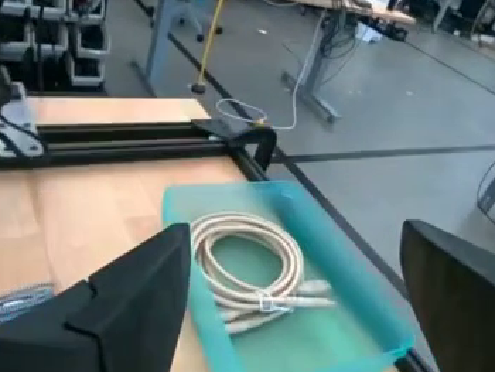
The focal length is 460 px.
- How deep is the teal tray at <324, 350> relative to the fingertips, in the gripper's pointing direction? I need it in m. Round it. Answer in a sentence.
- Moving straight along its axis, the tool tip reaches the level of the teal tray at <324, 350> after 0.28m.
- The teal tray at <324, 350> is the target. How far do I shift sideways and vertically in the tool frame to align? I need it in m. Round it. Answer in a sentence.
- To line the gripper up with the teal tray at <324, 350> in its own frame, it should move 0.07m to the right and 0.29m down.
